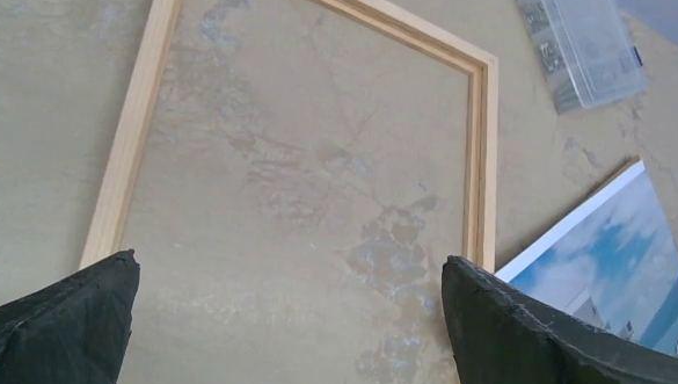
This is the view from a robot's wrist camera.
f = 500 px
what depth is pixel <587, 290> at
(in cm)
54.5
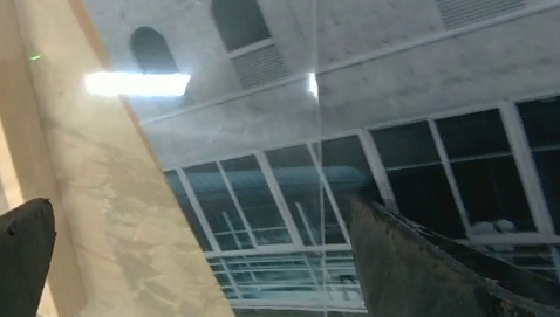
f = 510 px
what depth is pixel <13, 12> at
(in cm)
19.5
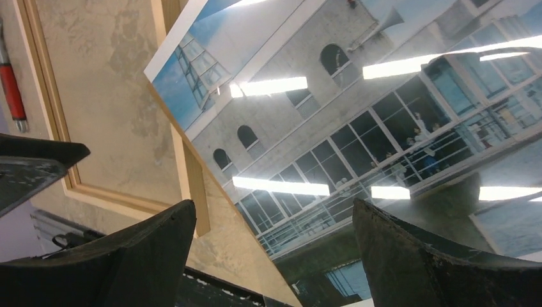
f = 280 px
what depth is pixel <36, 59> at
(in cm)
42.4
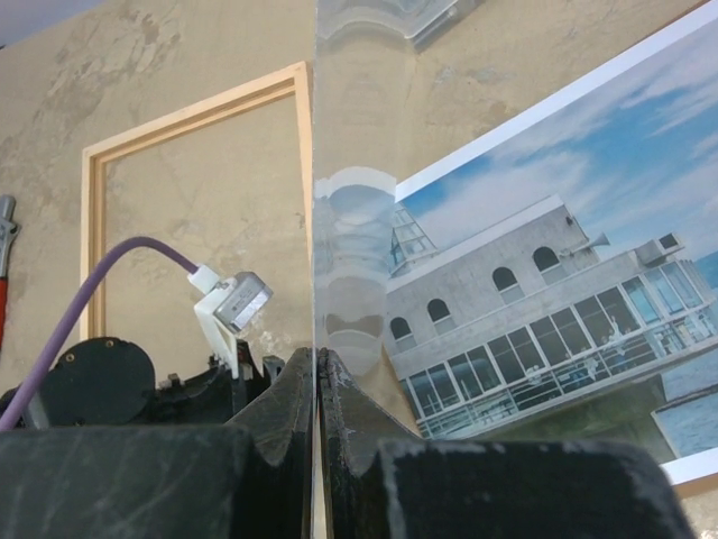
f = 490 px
what depth is pixel <30, 303> at
(in cm)
64.0
